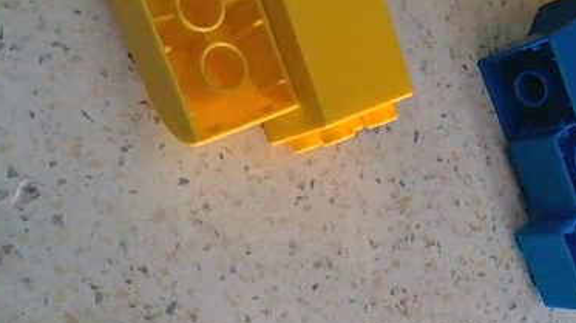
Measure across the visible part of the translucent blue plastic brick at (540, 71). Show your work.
Actual size ≈ 3.3 cm
Edges: (528, 39), (562, 127)
Apparent size = sqrt((562 - 528)^2 + (127 - 39)^2) = 94 px
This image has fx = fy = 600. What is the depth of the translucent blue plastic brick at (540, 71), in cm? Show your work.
Depth = focal length * actual size / apparent size = 600 * 3.3 / 94 = 21.1 cm
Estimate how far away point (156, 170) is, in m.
0.164
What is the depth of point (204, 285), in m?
0.170
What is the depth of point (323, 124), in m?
0.154
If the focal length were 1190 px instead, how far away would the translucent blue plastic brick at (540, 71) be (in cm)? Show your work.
Depth = focal length * actual size / apparent size = 1190 * 3.3 / 94 = 41.8 cm
